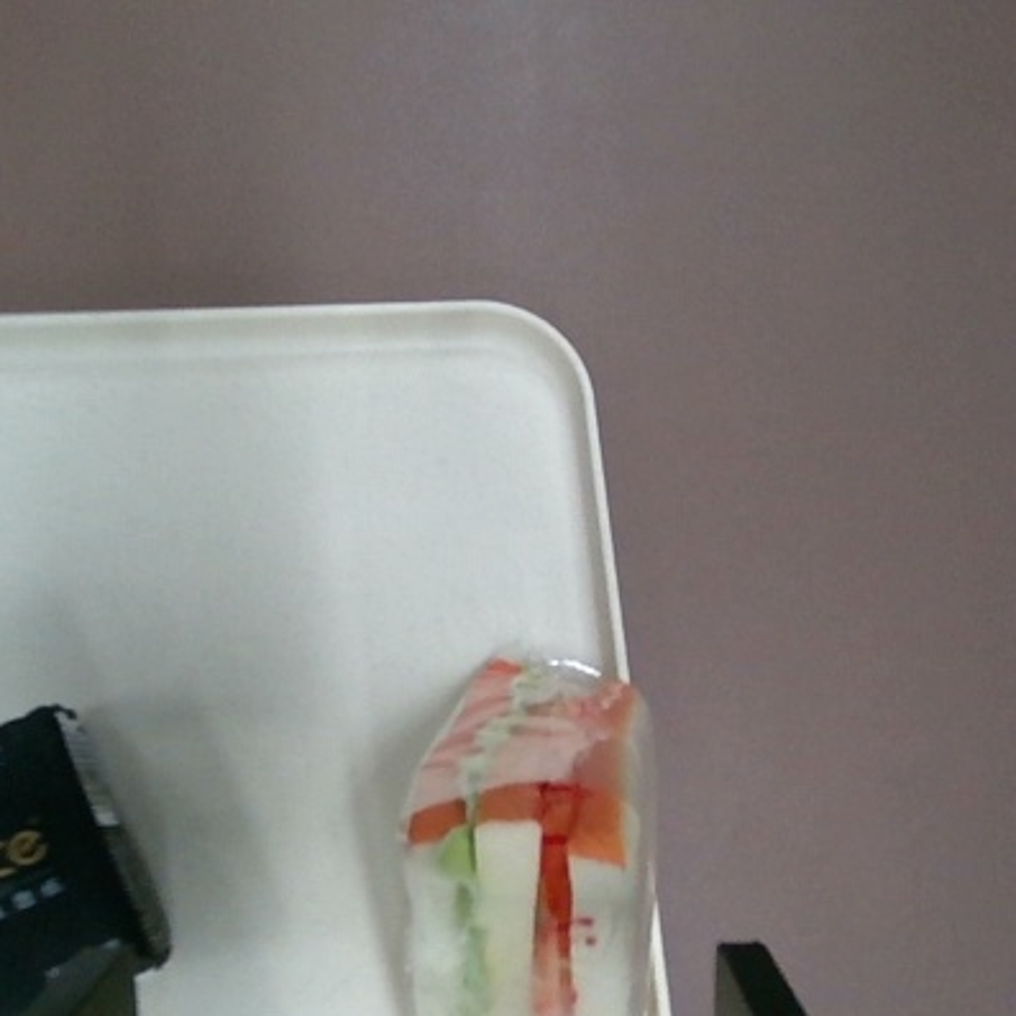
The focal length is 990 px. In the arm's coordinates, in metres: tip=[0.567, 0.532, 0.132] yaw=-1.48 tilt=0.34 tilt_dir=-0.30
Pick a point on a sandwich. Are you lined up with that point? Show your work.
Sandwich: pixel (528, 935)
Going straight down, the gripper lands at: (417, 911)
Error right in the image: about 0.024 m
Error up in the image: about -0.005 m
Image right, in the arm's axes = (cos(yaw), sin(yaw)) = (cos(-1.48), sin(-1.48)) = (0.091, -0.996)
Image up, in the arm's axes = (-sin(yaw), cos(yaw)) = (0.996, 0.091)
Move = error right * image right + error up * image up = 0.024 * (0.091, -0.996) + (-0.005) * (0.996, 0.091) = (-0.003, -0.024) m
Target = tip + move = (0.567, 0.532) + (-0.003, -0.024) = (0.564, 0.508) m
Length of the move = sqrt((-0.003)^2 + (-0.024)^2) = 0.024 m
Lined up (within 0.02 m)? 0.024 >= 0.02, so no
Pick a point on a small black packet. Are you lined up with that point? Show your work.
Small black packet: pixel (14, 871)
Going straight down, the gripper lands at: (417, 911)
Error right in the image: about -0.099 m
Error up in the image: about 0.009 m
Image right, in the arm's axes = (cos(yaw), sin(yaw)) = (cos(-1.48), sin(-1.48)) = (0.091, -0.996)
Image up, in the arm's axes = (-sin(yaw), cos(yaw)) = (0.996, 0.091)
Move = error right * image right + error up * image up = -0.099 * (0.091, -0.996) + 0.009 * (0.996, 0.091) = (0.000, 0.099) m
Target = tip + move = (0.567, 0.532) + (0.000, 0.099) = (0.567, 0.631) m
Length of the move = sqrt(0.000^2 + 0.099^2) = 0.099 m
Lined up (within 0.02 m)? 0.099 >= 0.02, so no
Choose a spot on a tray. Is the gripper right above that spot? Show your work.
Tray: pixel (180, 564)
Going straight down, the gripper lands at: (417, 911)
Error right in the image: about -0.067 m
Error up in the image: about 0.094 m
Image right, in the arm's axes = (cos(yaw), sin(yaw)) = (cos(-1.48), sin(-1.48)) = (0.091, -0.996)
Image up, in the arm's axes = (-sin(yaw), cos(yaw)) = (0.996, 0.091)
Move = error right * image right + error up * image up = -0.067 * (0.091, -0.996) + 0.094 * (0.996, 0.091) = (0.088, 0.075) m
Target = tip + move = (0.567, 0.532) + (0.088, 0.075) = (0.655, 0.607) m
Length of the move = sqrt(0.088^2 + 0.075^2) = 0.116 m
Lined up (within 0.02 m)? 0.116 >= 0.02, so no
